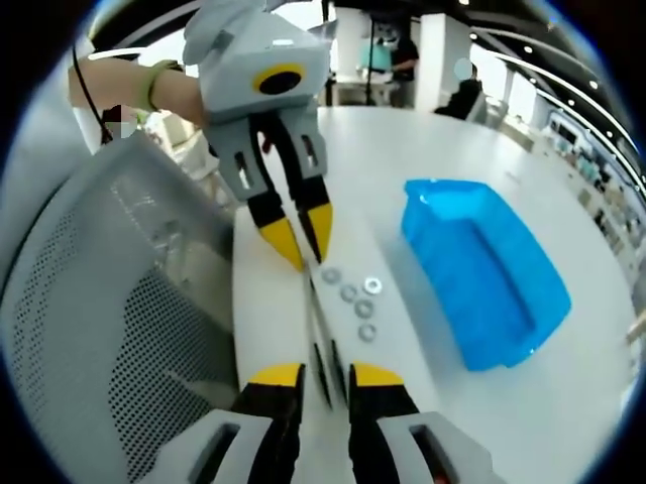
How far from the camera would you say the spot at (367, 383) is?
8.0 cm.
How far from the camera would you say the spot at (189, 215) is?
17.7 cm.
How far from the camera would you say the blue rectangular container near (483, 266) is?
17.7 cm.
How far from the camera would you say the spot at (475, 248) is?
19.2 cm.
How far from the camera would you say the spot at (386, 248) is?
19.6 cm.
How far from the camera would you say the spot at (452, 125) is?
54.7 cm.
